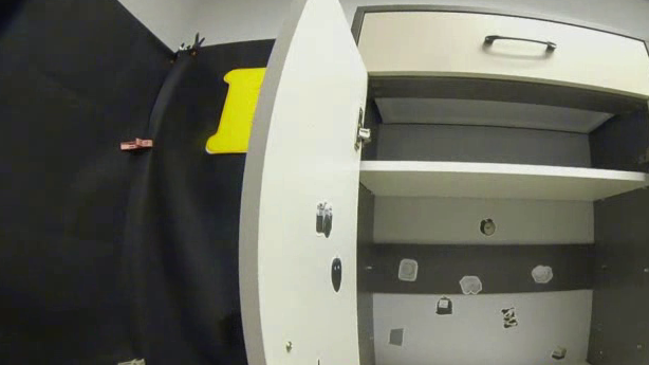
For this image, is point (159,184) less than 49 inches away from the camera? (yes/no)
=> Yes
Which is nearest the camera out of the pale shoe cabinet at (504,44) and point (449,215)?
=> The pale shoe cabinet at (504,44)
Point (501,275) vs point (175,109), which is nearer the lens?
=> Point (501,275)
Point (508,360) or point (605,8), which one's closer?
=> Point (508,360)
